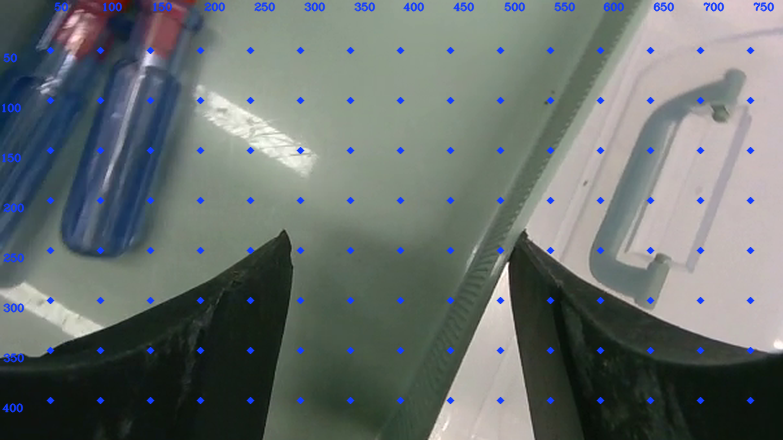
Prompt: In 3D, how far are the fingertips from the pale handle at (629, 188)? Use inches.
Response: 7.0 inches.

